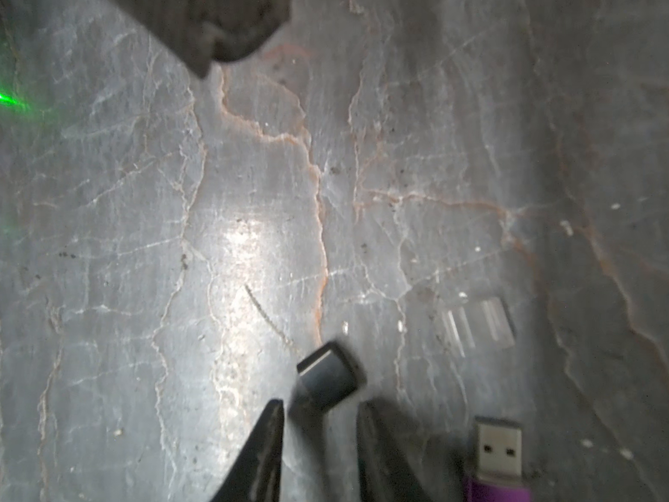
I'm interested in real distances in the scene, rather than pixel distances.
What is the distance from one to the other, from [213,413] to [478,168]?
12.3 cm

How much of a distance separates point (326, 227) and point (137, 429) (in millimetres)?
103

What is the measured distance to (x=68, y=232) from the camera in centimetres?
12.0

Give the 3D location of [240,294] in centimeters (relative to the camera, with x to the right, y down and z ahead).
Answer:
(-3.5, 1.5, 10.6)

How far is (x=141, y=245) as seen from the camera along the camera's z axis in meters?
0.114

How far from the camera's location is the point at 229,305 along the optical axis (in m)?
0.107

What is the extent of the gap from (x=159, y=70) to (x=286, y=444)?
14.7 cm

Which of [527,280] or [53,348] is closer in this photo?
[527,280]

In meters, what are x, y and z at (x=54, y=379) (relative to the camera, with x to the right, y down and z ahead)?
(-0.118, 0.050, 0.116)

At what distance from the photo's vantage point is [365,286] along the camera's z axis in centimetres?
10.0

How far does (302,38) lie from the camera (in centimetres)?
10.9

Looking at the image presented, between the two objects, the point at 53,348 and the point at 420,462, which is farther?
the point at 53,348

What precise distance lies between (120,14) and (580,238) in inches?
7.75

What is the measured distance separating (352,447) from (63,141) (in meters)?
0.168

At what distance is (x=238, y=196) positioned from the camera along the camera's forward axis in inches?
4.29

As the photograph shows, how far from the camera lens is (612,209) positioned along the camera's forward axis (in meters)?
0.090

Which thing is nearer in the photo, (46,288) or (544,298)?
(544,298)

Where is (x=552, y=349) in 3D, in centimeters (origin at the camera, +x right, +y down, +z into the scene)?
(6.6, 2.8, 9.0)

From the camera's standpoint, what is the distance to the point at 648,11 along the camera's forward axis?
0.303ft

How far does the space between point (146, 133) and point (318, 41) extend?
0.078 metres

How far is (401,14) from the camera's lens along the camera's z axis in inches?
4.09
